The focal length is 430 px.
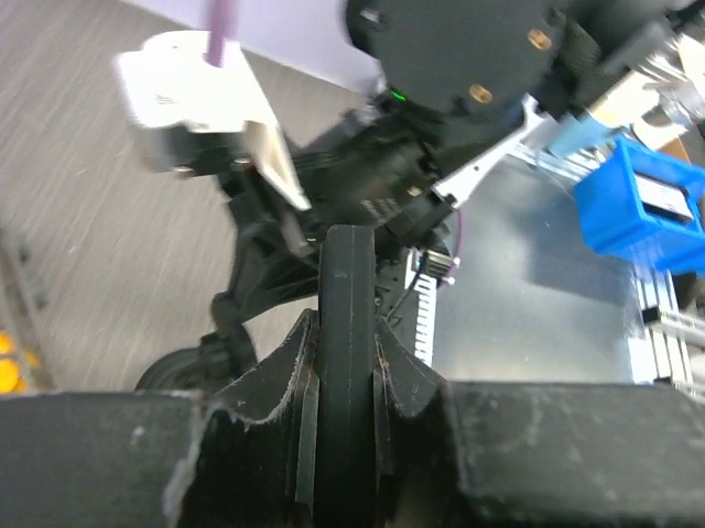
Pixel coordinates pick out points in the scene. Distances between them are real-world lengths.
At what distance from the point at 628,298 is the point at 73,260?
784mm

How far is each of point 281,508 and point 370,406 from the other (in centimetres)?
2.8

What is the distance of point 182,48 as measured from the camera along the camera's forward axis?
0.497 ft

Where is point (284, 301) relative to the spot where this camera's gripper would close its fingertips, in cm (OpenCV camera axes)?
(-4.0, 0.4, 12.2)

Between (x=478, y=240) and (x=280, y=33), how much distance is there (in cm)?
42.5

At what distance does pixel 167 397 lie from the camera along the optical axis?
0.033 m

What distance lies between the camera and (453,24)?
0.410 feet

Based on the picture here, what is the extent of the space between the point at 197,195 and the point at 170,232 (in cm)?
5.9

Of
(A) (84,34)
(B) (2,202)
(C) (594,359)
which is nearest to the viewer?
(B) (2,202)

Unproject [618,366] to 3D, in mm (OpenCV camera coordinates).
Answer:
(393, 149, 636)

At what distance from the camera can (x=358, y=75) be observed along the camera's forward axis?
2.192 feet

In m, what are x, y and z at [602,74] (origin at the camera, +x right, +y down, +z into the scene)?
(0.105, -0.081, 0.180)

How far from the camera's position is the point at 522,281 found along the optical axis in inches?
25.06

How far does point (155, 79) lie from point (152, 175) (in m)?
0.401

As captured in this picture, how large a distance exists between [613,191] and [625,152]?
0.061 m

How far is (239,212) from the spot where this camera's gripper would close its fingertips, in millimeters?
76

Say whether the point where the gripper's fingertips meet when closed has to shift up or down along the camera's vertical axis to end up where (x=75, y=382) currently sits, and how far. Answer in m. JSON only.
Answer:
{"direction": "down", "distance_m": 0.089}

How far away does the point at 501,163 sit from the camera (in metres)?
0.724

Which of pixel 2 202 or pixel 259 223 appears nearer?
pixel 259 223

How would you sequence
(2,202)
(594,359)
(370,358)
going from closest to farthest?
1. (370,358)
2. (2,202)
3. (594,359)

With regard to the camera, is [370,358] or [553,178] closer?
[370,358]

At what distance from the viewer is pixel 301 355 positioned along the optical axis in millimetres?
98

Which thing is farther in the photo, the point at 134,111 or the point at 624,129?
the point at 624,129

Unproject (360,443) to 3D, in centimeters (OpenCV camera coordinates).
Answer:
(0.1, 3.6, 8.6)

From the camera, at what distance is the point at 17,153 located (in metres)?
0.459

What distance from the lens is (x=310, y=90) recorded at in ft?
2.102

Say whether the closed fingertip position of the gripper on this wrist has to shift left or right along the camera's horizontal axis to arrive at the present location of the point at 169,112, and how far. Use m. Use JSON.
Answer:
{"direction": "left", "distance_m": 0.055}
